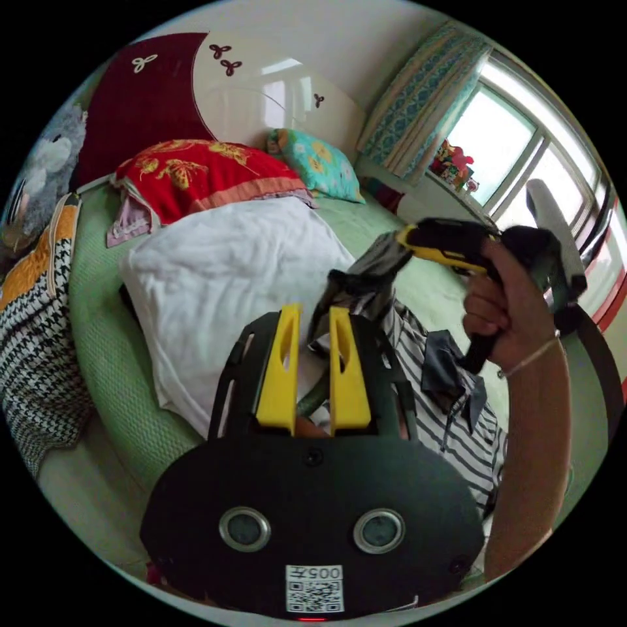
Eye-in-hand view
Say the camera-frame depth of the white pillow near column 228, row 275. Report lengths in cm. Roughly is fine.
About 24cm.
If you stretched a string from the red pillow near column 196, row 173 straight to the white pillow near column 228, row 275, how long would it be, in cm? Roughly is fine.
About 40cm.
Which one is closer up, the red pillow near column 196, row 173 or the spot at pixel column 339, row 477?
The spot at pixel column 339, row 477.
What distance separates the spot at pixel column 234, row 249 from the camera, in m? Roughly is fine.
About 0.25m.
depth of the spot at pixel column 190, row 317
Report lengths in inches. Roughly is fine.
About 8in.
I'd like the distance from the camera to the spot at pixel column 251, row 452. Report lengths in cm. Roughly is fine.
About 5cm.
